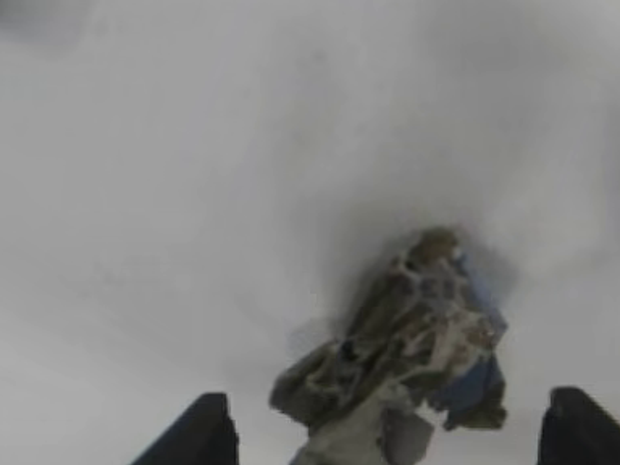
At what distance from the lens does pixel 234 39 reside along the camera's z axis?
119 mm

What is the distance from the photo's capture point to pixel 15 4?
0.395 feet

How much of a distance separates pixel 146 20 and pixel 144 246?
0.038 m

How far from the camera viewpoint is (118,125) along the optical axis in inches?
5.01

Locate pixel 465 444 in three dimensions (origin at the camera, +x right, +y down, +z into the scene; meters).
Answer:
(0.030, 0.041, 0.150)

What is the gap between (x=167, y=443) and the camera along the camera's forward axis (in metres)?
0.101

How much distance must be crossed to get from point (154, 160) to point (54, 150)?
0.016m

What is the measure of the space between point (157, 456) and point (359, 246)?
5.0 cm

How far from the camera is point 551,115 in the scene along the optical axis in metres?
0.118

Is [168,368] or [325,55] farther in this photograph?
[168,368]

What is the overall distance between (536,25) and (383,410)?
0.060m

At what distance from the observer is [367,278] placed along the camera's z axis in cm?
13.5

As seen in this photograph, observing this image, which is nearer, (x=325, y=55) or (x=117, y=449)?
(x=325, y=55)

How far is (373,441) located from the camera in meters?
0.114

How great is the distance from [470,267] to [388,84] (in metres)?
0.033

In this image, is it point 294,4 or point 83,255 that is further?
point 83,255

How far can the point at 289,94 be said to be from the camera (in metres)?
0.122

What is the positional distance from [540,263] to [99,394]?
85 mm

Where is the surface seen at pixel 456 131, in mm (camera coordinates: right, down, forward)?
(23, -16, 121)

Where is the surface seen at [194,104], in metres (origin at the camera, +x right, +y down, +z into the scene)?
(-0.017, -0.020, 0.124)

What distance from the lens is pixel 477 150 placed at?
0.401 feet
